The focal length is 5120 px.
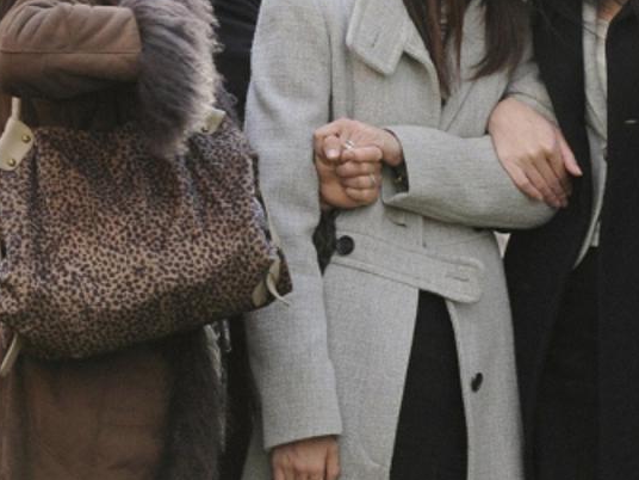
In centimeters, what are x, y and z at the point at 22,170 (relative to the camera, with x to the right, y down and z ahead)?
(-46, -11, 791)

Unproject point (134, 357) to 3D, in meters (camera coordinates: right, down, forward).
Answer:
(-0.29, 0.18, 8.05)

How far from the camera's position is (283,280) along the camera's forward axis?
7996 mm

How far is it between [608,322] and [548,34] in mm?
519

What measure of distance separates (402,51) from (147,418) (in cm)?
75

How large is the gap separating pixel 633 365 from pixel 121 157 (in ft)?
2.94

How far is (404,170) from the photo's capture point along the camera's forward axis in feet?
26.9

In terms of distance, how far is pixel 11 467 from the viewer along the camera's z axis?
803 cm

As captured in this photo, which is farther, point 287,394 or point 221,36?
point 221,36

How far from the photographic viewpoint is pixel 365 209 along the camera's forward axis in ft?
27.1

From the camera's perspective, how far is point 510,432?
329 inches

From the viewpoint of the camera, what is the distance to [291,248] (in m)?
8.15

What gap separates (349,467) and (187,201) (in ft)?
1.98

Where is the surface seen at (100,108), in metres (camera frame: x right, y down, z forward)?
(-0.33, -0.20, 7.82)

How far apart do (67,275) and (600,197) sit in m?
1.02

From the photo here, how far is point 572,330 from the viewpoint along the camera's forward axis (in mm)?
8333

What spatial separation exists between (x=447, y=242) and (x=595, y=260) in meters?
0.25

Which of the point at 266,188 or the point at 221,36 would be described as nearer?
the point at 266,188

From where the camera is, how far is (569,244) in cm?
831

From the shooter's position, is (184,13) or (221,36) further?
(221,36)

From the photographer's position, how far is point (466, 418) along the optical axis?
8247mm
